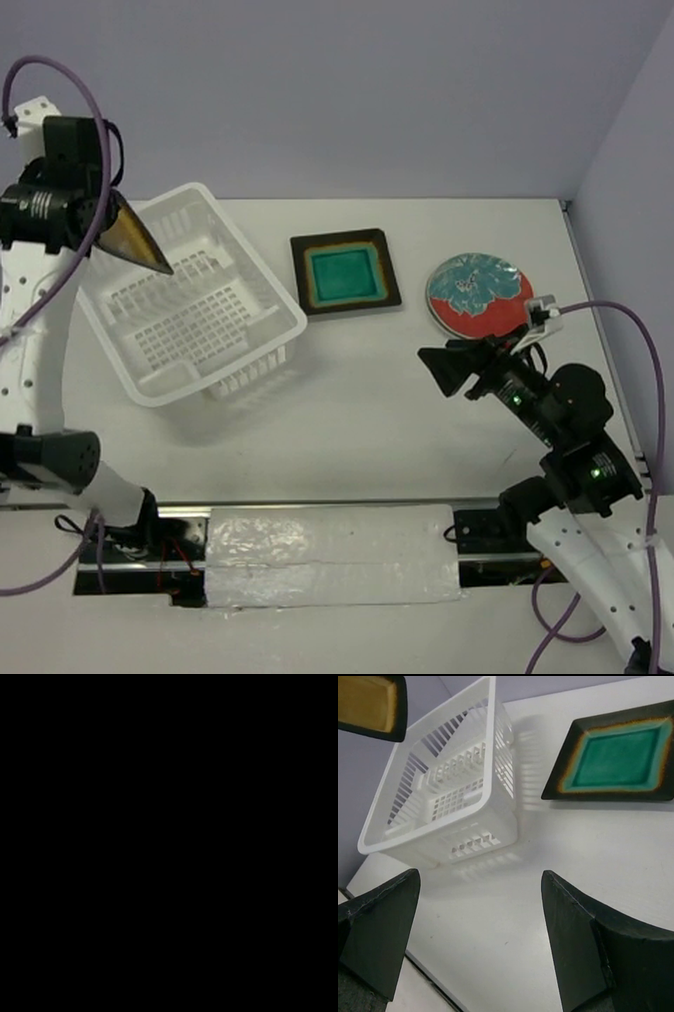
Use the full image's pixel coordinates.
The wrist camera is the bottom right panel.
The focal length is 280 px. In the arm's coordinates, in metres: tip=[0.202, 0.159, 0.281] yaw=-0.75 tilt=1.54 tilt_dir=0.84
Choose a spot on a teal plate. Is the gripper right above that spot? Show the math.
Teal plate: at (622, 760)
Where the gripper would land: (611, 975)
Error right in the image ≈ 0.103 m
Error up in the image ≈ 0.318 m
Image right, in the arm's axes = (cos(yaw), sin(yaw)) = (cos(-0.75), sin(-0.75)) = (0.732, -0.682)
Image up, in the arm's axes = (-sin(yaw), cos(yaw)) = (0.682, 0.732)
Move = error right · image right + error up · image up = 0.103 · (0.732, -0.682) + 0.318 · (0.682, 0.732) = (0.292, 0.163) m
New position = tip + move = (0.202, 0.159) + (0.292, 0.163) = (0.494, 0.322) m
Distance to move = √(0.292² + 0.163²) = 0.334 m
Lined up (within 0.02 m)? 0.334 ≥ 0.02, so no
